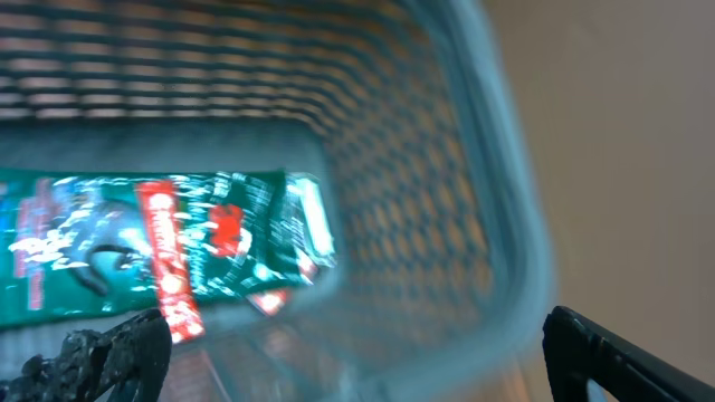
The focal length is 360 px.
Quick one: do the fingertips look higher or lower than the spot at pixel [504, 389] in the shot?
Higher.

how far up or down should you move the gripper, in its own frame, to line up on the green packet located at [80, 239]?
Down by 9.9 cm.

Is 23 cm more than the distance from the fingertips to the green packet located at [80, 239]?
No.

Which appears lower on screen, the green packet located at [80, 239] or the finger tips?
The finger tips.

